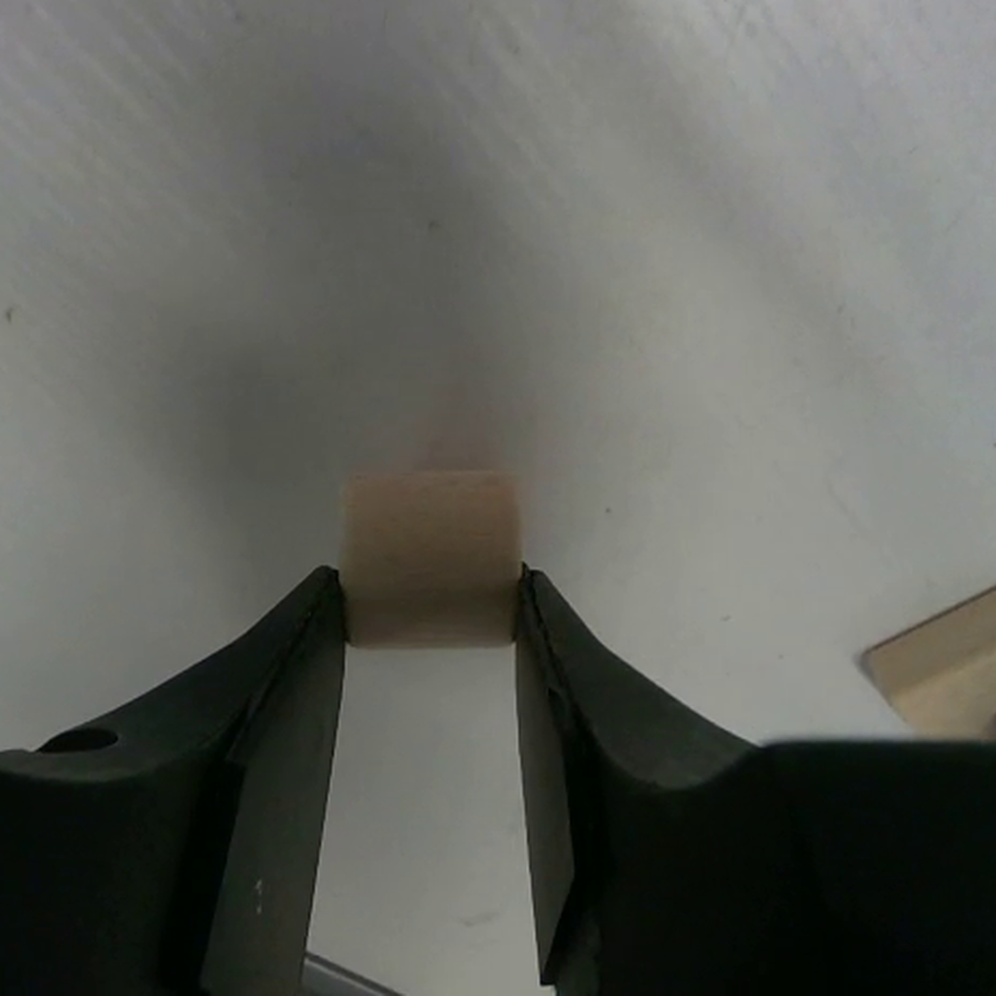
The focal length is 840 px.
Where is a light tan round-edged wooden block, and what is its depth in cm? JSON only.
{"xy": [431, 566], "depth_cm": 13.5}
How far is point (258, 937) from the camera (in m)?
0.09
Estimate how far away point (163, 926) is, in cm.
6.5
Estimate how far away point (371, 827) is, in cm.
22.9
